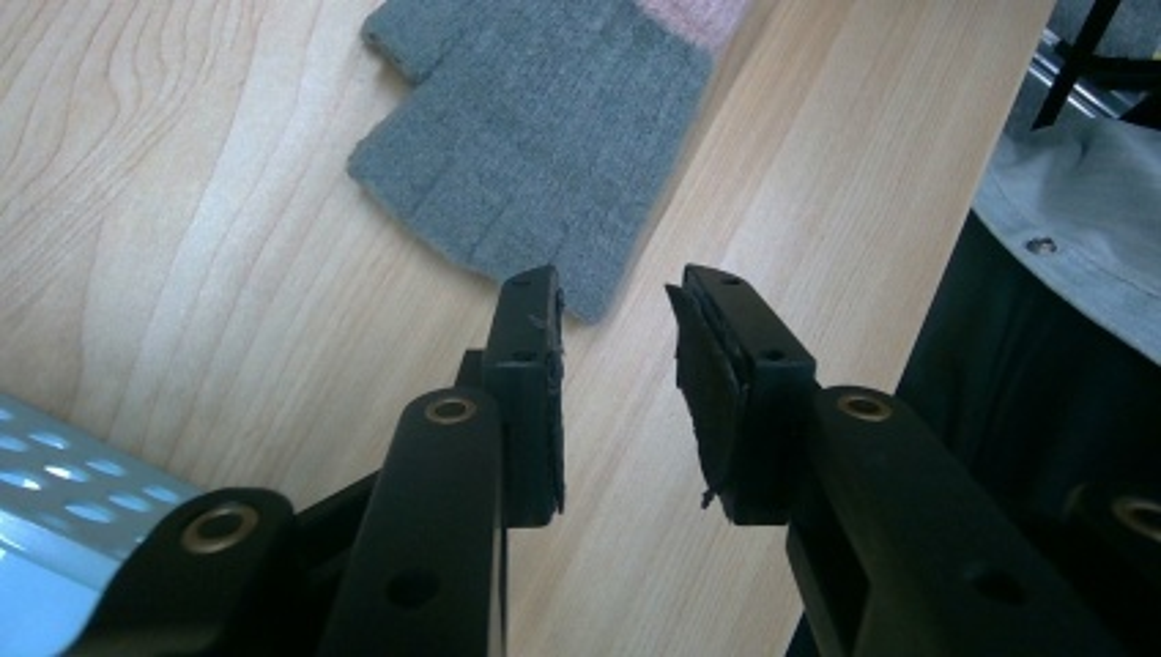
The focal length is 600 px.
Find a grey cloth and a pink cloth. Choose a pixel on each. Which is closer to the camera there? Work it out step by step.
Grey cloth: pixel (518, 160), depth ≈ 19.8 cm
Pink cloth: pixel (699, 26), depth ≈ 22.3 cm
Depths: 19.8 < 22.3
Closer to the camera: grey cloth
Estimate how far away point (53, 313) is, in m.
0.171
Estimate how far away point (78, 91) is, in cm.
17.9
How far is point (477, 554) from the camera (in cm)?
5.4
